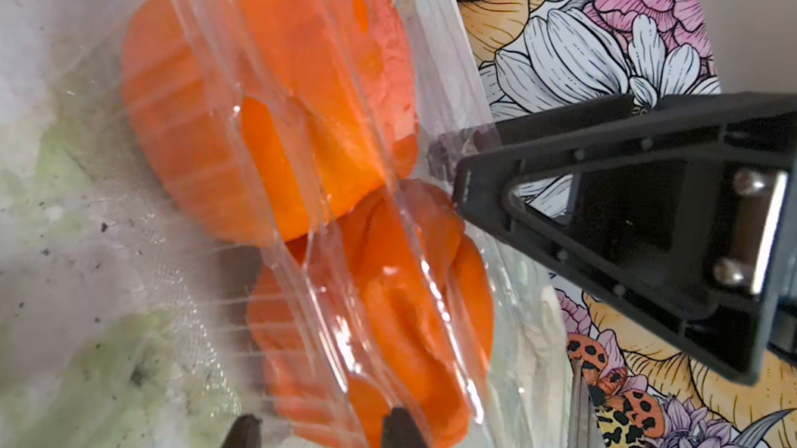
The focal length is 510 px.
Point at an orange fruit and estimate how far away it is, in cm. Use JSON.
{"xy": [299, 29], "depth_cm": 10.8}
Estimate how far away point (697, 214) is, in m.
0.131
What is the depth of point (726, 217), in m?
0.127
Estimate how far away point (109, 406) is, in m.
0.110
